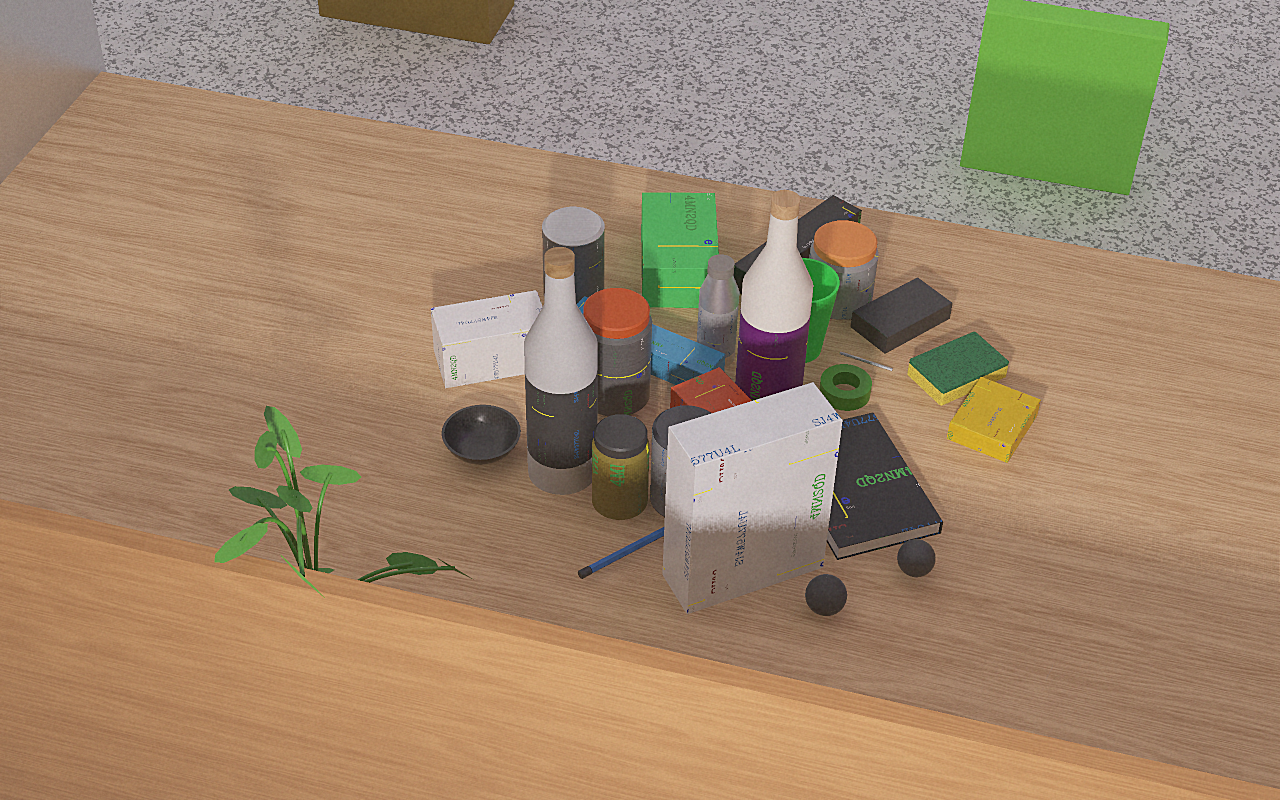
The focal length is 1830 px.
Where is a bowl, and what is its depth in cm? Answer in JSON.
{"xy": [481, 434], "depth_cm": 204.7}
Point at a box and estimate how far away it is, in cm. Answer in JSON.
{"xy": [901, 315], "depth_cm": 217.6}
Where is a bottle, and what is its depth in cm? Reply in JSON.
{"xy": [719, 307], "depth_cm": 207.6}
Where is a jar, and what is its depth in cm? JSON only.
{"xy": [621, 349], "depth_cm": 200.0}
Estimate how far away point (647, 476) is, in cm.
193.9
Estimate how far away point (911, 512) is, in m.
1.952
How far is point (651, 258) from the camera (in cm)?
218.9
